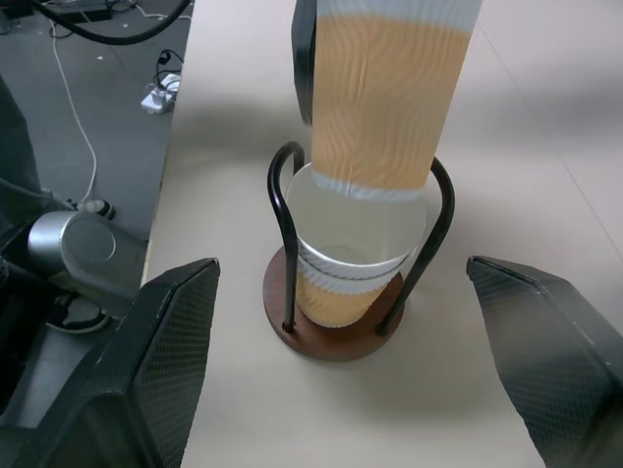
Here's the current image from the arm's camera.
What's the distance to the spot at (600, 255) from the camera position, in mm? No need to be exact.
Roughly 322 mm from the viewpoint.
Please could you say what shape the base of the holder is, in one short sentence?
The base is round.
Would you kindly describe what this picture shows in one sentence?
A tan and white cup is above another similar cup that sits in a holder on a pale tabletop, with dark gripper fingers on either side.
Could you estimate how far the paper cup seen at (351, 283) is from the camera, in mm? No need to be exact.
Its depth is about 193 mm.
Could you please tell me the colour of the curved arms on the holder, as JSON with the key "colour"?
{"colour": "black"}
